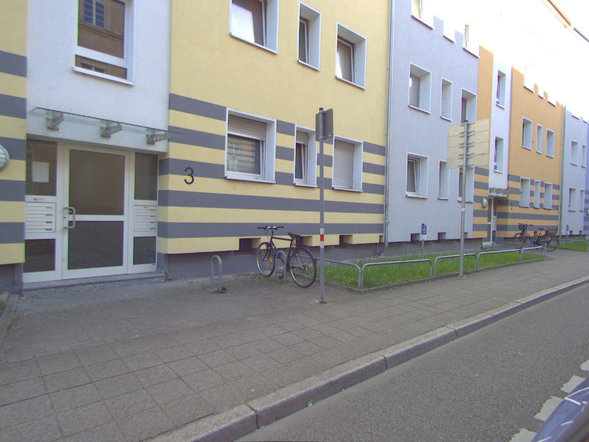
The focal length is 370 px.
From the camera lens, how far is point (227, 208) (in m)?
7.31

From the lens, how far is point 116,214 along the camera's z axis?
20.5 feet

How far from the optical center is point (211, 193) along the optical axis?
23.0ft

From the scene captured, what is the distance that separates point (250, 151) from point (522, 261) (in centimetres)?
886

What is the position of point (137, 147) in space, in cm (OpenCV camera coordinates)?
(-270, -121, 616)

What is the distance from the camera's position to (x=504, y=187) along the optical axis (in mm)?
16485

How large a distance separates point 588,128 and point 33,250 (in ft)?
96.5

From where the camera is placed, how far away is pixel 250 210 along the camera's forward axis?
7.70 metres

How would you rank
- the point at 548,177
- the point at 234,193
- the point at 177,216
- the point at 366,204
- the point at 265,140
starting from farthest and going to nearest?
the point at 548,177 → the point at 366,204 → the point at 265,140 → the point at 234,193 → the point at 177,216

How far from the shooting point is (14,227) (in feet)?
16.2

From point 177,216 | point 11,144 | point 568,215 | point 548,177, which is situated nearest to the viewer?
point 11,144

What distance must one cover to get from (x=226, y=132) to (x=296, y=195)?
7.41ft

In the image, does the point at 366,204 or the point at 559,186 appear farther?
the point at 559,186

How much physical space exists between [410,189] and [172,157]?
912cm

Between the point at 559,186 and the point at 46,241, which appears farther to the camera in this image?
the point at 559,186

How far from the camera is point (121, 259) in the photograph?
631 centimetres

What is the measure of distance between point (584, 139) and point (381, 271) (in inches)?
909

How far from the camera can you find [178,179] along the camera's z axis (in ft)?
21.5

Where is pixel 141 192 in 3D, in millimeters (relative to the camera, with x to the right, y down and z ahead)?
(-2778, -490, 6550)

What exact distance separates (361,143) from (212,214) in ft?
16.7

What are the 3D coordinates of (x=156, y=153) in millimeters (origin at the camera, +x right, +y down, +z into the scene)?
(-2570, -1209, 6716)

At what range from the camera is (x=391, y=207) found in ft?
37.1

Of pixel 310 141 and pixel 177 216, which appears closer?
pixel 177 216
